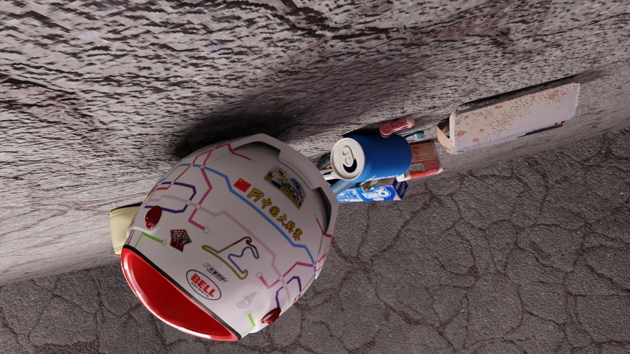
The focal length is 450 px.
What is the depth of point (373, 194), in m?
1.200
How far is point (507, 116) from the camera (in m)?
0.735
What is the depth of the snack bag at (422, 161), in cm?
102.8
